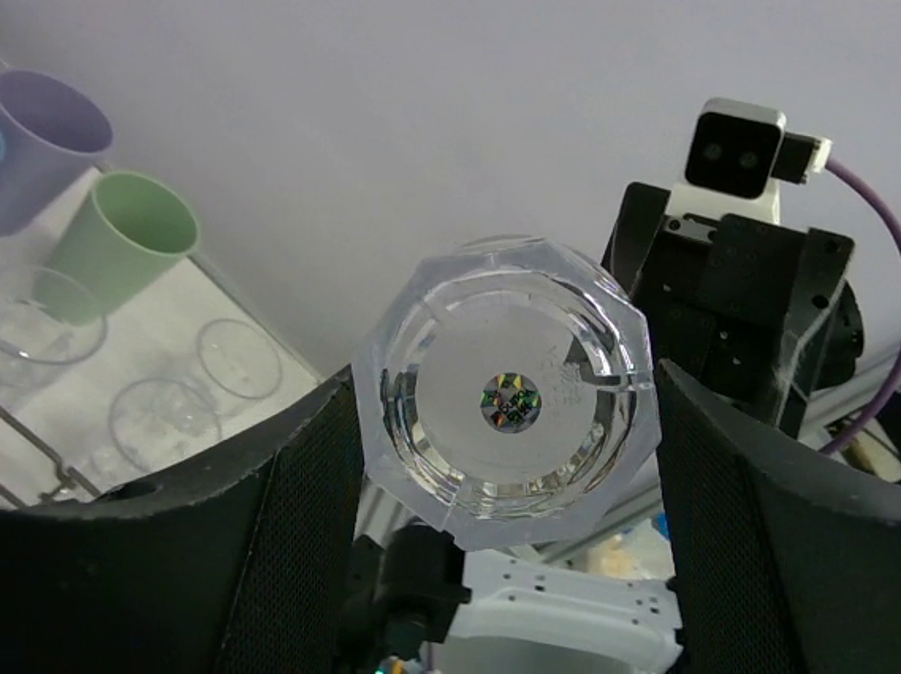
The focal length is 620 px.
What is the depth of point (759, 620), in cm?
7.8
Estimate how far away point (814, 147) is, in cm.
29.1
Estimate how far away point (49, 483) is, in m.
0.451
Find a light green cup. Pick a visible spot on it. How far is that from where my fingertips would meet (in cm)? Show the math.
Where the fingertips would meet: pixel (509, 374), depth ≈ 14.9 cm
Light green cup: pixel (103, 238), depth ≈ 47.1 cm
Ahead = object depth - fingertip depth = 47.1 - 14.9 = 32.2 cm
Right of the fingertips ≈ -31.5 cm
Down from the fingertips ≈ -6.3 cm
Straight-line distance = √(ahead² + right² + down²) = √(32.2² + (-31.5)² + (-6.3)²) = 45.5 cm
